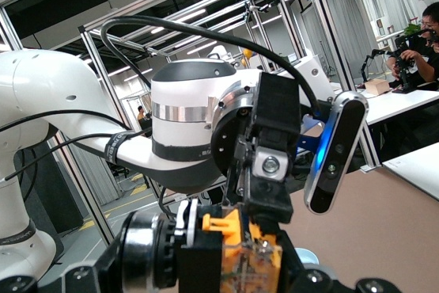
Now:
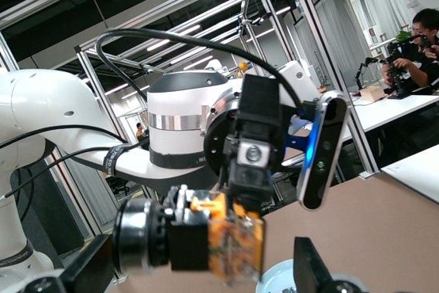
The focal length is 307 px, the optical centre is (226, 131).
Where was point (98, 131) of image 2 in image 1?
[100, 117]
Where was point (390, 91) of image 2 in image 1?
[395, 85]
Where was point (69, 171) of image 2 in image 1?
[70, 152]
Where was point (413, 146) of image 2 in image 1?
[415, 141]
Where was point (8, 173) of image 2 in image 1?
[11, 154]
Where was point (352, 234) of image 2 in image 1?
[350, 226]
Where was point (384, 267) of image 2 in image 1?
[381, 260]
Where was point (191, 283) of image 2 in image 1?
hidden
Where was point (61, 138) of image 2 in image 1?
[63, 123]
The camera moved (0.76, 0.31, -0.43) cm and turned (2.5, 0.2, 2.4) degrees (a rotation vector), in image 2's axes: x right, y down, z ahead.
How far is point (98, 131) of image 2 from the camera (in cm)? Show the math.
Match in image 1: (100, 117)
Lens distortion: small
With the camera's turn undone = (100, 117) rotated by (-2.5, -0.2, -2.4) degrees = (99, 136)
Disparity in y = 136 - 131 = 5 px, too small to triangulate
Estimated depth: about 43.4 cm
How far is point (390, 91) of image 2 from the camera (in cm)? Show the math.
Match in image 1: (395, 85)
Lens distortion: small
With the camera's turn undone = (395, 85) rotated by (-2.5, -0.2, -2.4) degrees = (391, 92)
Disparity in x = 391 - 390 = 1 px, too small to triangulate
Estimated depth: about 246.1 cm
